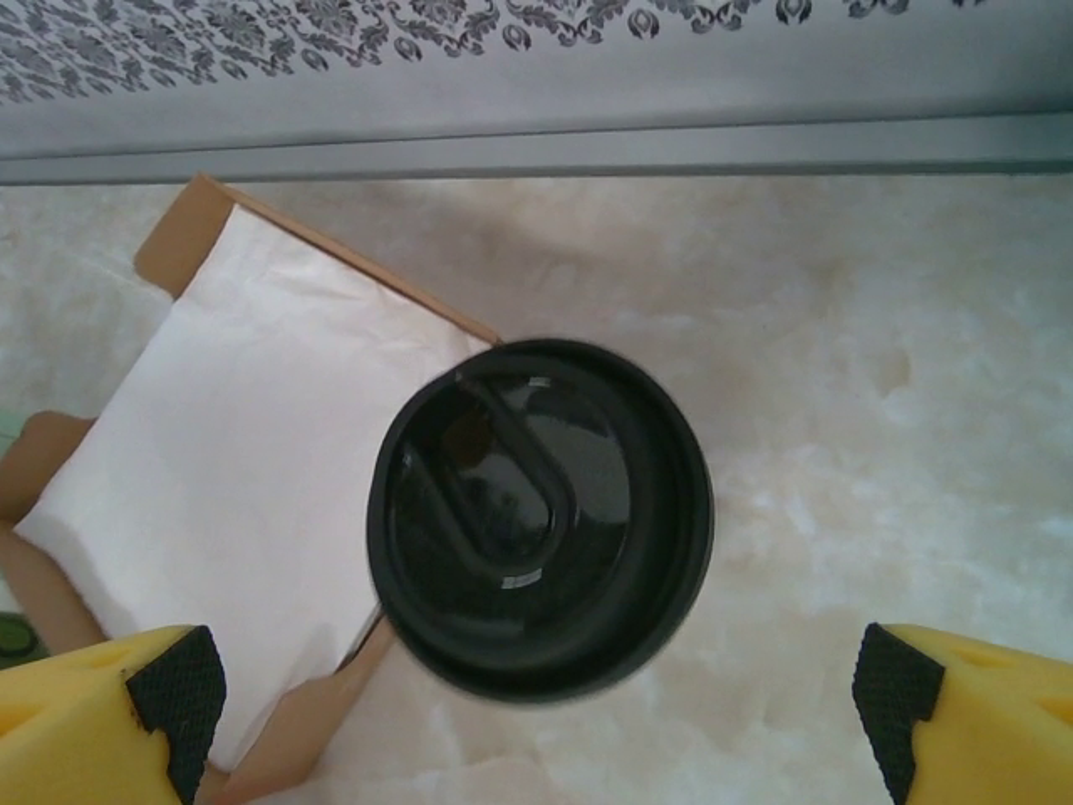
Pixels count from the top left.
Question: So how far away from us is the black lid at (542, 495) in this picture in cm? Answer in JSON.
Answer: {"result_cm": 14.7}

Question: Width across the black lid at (542, 495), please. Measure in cm. Answer in JSON.
Answer: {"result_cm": 8.6}

